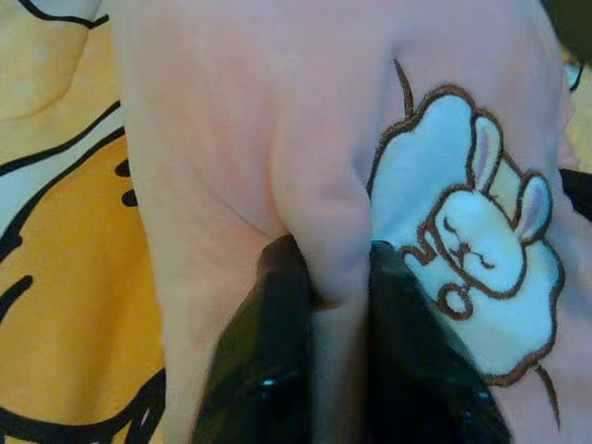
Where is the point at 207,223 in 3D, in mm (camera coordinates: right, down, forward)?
(-26, 0, 108)

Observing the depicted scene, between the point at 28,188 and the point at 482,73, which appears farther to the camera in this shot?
the point at 28,188

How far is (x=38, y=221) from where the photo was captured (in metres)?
0.16

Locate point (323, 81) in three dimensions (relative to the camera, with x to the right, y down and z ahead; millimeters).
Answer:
(6, -33, 88)

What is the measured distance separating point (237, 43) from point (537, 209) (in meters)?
0.11

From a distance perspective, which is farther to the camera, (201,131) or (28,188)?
(28,188)

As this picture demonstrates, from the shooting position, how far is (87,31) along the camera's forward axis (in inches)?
8.70

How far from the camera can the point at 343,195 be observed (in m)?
0.08

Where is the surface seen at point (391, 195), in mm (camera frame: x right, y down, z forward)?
(25, -7, 100)

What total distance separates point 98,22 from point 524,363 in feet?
0.89

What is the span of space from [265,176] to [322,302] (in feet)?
0.11

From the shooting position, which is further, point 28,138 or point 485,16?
point 28,138

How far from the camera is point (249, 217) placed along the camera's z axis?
9.8cm

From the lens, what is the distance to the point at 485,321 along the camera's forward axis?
103mm

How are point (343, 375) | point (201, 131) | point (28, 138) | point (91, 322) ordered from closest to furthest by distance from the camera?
point (343, 375)
point (201, 131)
point (91, 322)
point (28, 138)

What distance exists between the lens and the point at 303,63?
0.09m

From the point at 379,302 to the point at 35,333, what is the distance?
135 millimetres

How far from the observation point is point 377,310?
2.67 inches

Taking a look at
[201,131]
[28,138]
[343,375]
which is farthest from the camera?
[28,138]

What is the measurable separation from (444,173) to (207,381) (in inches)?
3.30

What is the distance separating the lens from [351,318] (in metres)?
0.07

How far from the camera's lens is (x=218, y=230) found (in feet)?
0.35

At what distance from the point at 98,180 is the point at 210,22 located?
11.0 cm
